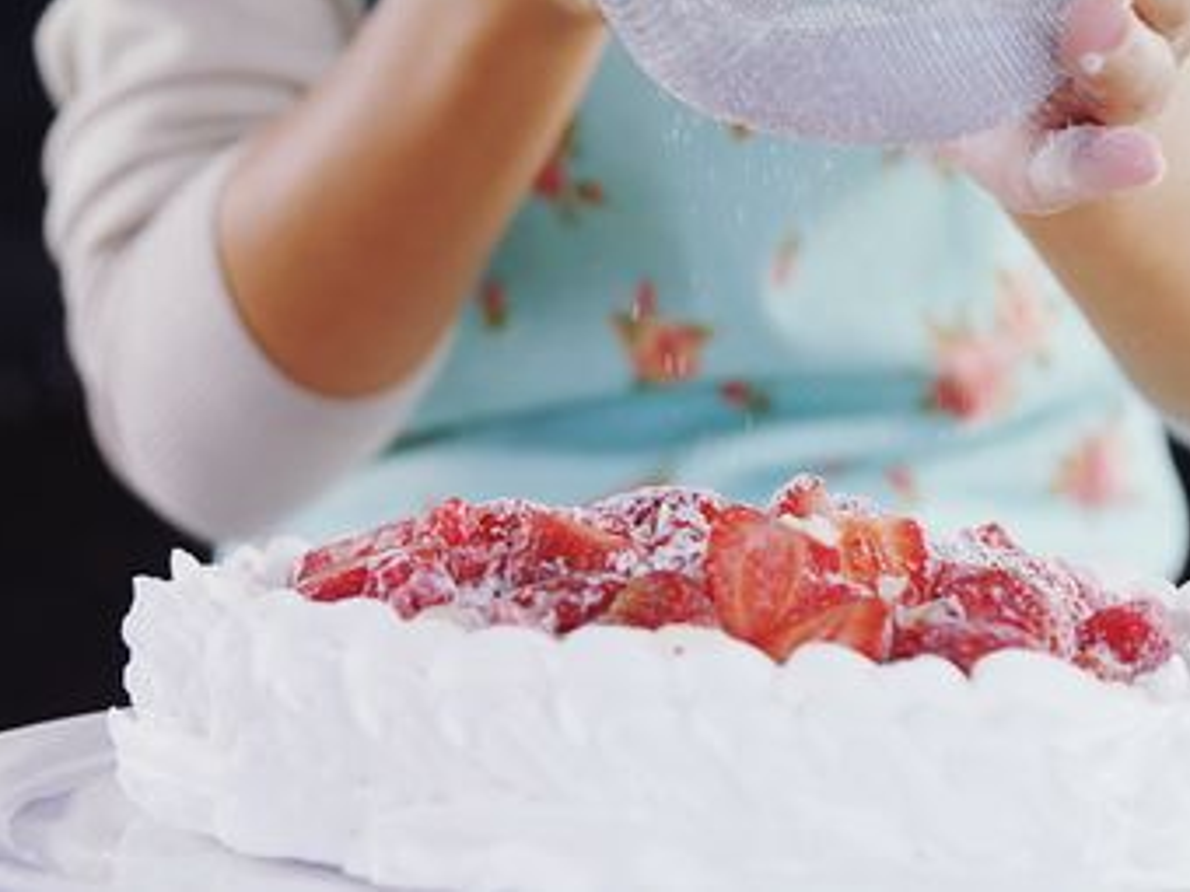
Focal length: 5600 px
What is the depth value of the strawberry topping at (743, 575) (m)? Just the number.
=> 1.26
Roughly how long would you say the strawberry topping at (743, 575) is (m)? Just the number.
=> 0.20
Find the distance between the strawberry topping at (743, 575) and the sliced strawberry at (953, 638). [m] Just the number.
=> 0.05
